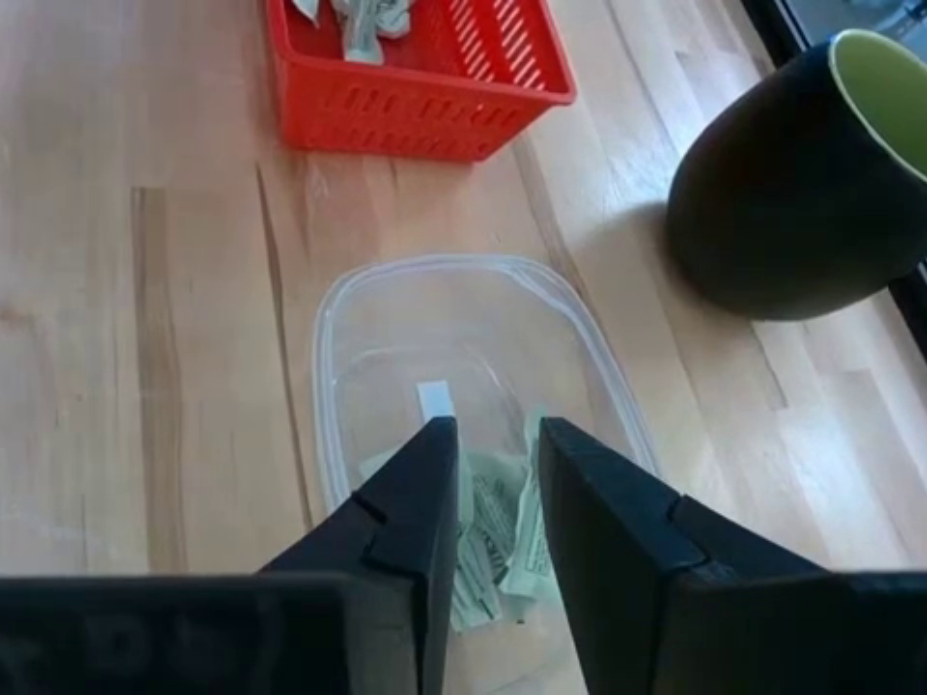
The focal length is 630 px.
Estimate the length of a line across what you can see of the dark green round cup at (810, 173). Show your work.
True size ≈ 9.4 cm
Edge pixels: (745, 93), (895, 277)
Size in pixels = √((895 - 745)² + (277 - 93)²) = 237 px
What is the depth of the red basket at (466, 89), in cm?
23.3
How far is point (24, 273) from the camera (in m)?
0.190
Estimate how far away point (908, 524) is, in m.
0.296
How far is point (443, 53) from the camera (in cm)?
30.1
